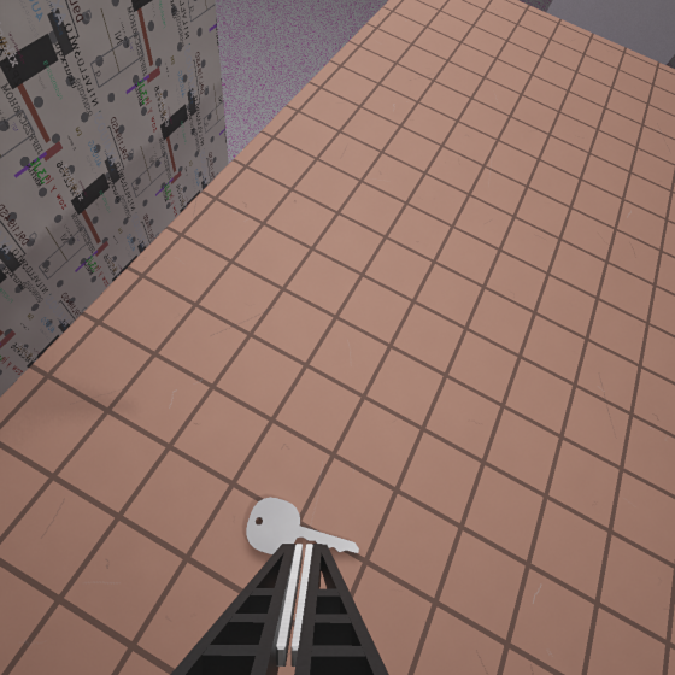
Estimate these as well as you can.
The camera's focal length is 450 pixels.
Measure the key near [286, 528] to the spot at pixel [634, 438], straight line. Answer: 23.1 cm
What distance separates the spot at pixel [412, 227] from the camera? Answer: 34.7 cm
Distance of the key near [286, 528] from the lens? Answer: 23.4 cm
Which of these two is further from the camera: the spot at pixel [487, 368], the spot at pixel [359, 59]? Answer: the spot at pixel [359, 59]
how far away is the spot at pixel [18, 674] from the camera in this shot Answer: 19.5 cm
Depth-wise, which is further back, the spot at pixel [31, 127] or the spot at pixel [409, 555]? Answer: the spot at pixel [31, 127]
